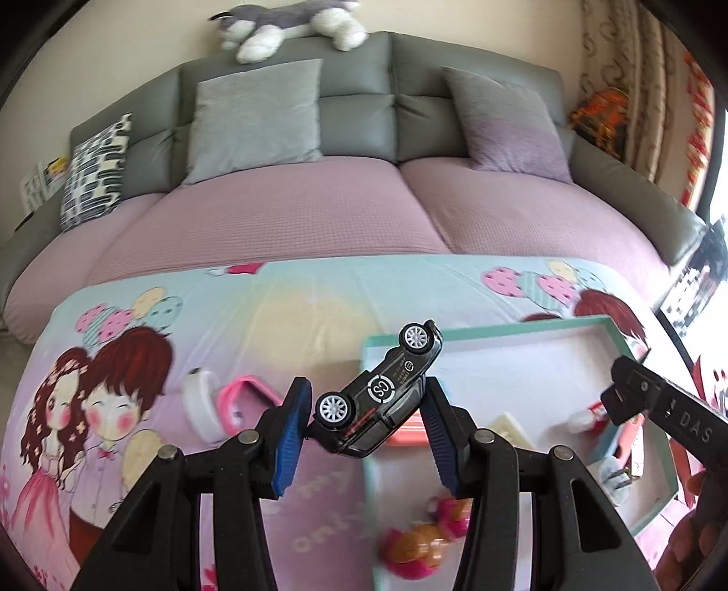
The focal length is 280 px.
The range from the camera to the spot at <489, 382> is 8.7 in.
The toy car located at <380, 398> has a depth from the camera of 3.8 in.
In camera coordinates, the spot at <212, 299> has a depth of 11.6 in.
